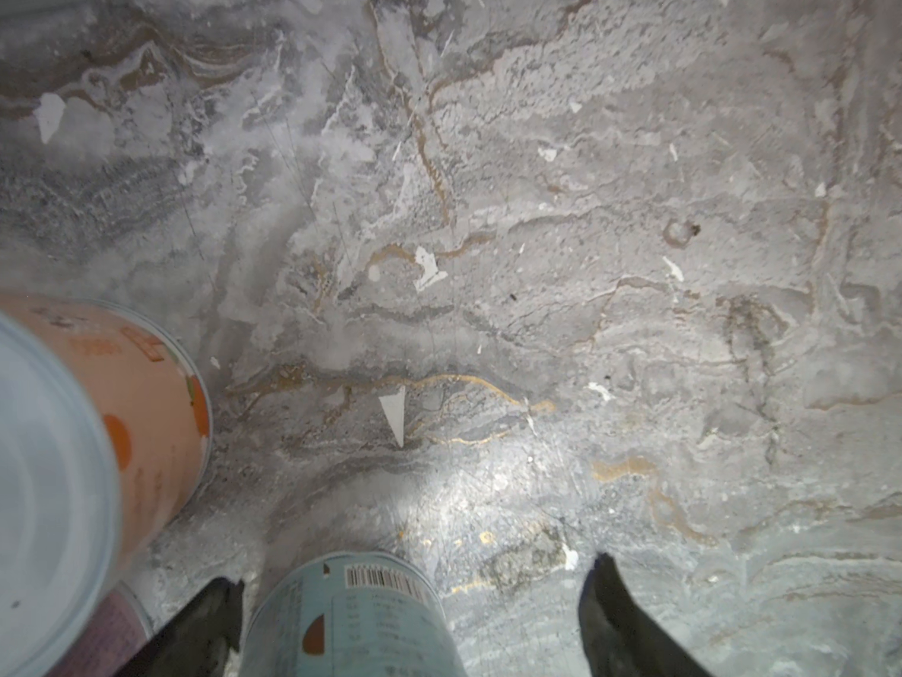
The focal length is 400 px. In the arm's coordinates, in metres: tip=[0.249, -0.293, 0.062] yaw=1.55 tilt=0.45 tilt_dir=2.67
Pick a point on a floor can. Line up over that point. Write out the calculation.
Floor can: at (348, 644)
Spot straight below the gripper: (372, 508)
Error right in the image ~ -0.012 m
Error up in the image ~ -0.018 m
Image right, in the arm's axes = (cos(yaw), sin(yaw)) = (cos(1.55), sin(1.55)) = (0.021, 1.000)
Image up, in the arm's axes = (-sin(yaw), cos(yaw)) = (-1.000, 0.021)
Move = error right * image right + error up * image up = -0.012 * (0.021, 1.000) + (-0.018) * (-1.000, 0.021) = (0.018, -0.012) m
Target = tip + move = (0.249, -0.293) + (0.018, -0.012) = (0.267, -0.305) m
Length of the move = sqrt(0.018**2 + (-0.012)**2) = 0.022 m
Lined up before moving (within 0.02 m)? 0.022 >= 0.02, so no
